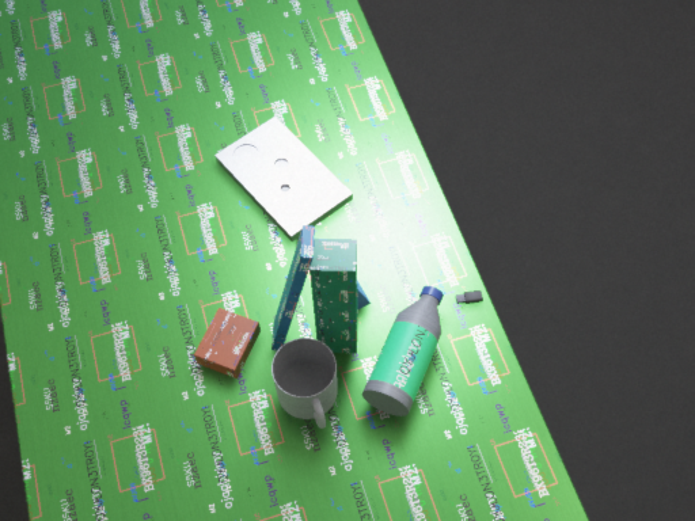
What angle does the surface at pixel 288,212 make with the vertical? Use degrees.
90
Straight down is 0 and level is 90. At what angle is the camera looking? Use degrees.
30
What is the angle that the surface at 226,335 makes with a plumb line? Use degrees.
90
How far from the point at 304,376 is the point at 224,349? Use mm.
111
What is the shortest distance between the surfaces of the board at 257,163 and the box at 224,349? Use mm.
144
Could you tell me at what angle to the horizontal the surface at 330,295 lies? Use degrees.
90
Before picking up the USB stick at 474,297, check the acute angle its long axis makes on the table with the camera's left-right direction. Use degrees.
9
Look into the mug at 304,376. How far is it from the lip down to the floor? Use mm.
73
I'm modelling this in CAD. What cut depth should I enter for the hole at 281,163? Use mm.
7
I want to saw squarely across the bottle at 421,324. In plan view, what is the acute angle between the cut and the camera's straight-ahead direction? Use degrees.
67
